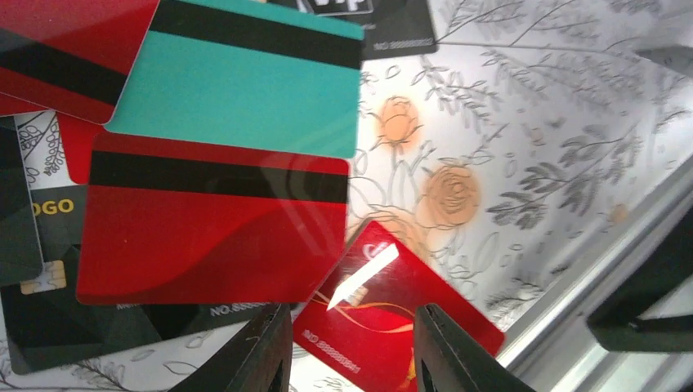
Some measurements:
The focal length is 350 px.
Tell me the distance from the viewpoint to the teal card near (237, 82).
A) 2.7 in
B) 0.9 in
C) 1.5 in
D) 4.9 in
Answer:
D
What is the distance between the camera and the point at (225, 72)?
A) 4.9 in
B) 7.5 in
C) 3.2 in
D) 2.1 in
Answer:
A
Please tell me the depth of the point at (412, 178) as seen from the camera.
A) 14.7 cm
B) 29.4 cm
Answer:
A
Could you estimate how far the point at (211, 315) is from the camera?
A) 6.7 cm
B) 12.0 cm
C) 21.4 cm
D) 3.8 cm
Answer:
B
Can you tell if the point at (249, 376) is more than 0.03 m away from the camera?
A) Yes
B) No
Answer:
A
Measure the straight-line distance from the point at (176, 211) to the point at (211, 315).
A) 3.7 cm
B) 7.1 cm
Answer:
A
